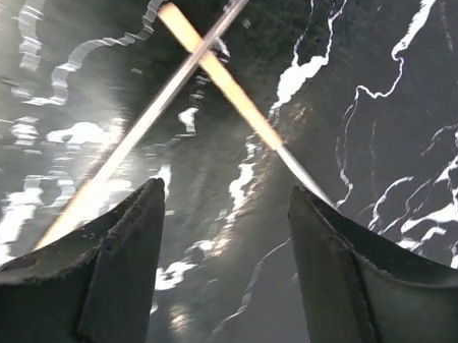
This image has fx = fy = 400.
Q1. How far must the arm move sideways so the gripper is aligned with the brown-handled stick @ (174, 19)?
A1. Left: 2.0 centimeters.

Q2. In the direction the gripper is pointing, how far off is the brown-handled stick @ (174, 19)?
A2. Around 6.3 centimeters.

